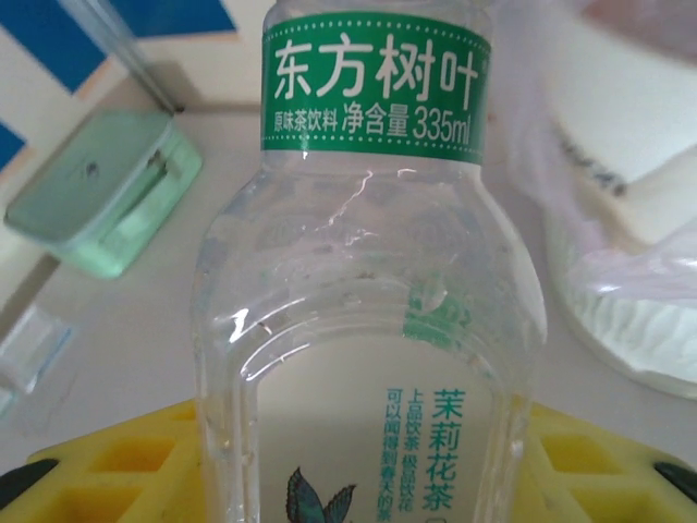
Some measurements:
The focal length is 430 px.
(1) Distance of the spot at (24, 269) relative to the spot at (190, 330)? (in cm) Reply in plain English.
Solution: About 39.4 centimeters, straight-line.
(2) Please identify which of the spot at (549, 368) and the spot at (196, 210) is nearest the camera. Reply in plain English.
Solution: The spot at (549, 368) is nearer the lens.
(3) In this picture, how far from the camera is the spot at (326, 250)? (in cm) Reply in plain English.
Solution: That's 7.0 centimeters.
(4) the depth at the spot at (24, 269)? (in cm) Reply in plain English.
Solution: Its depth is about 70.8 centimeters.
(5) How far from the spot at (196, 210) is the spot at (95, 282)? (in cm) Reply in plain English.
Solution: ~18.7 centimeters
